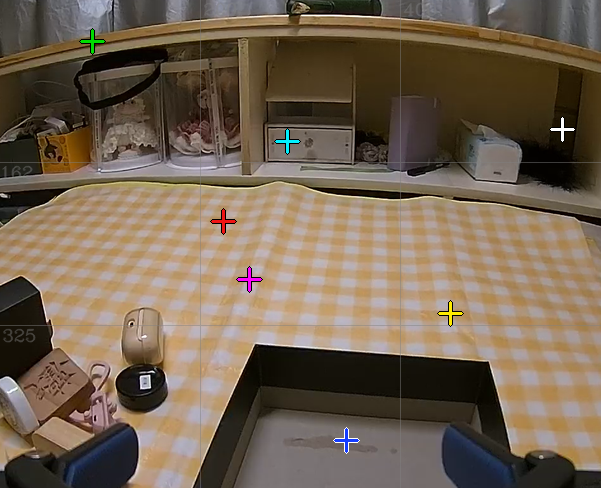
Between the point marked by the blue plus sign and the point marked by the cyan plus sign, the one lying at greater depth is the point marked by the cyan plus sign.
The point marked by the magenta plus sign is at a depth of 23.1 in.
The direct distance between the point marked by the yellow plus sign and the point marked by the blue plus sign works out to 8.7 in.
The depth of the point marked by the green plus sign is 30.1 in.
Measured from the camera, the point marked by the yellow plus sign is 20.5 in away.
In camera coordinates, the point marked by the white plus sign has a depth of 36.8 in.
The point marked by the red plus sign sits 28.5 in from the camera.
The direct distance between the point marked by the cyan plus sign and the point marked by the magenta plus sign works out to 15.8 in.
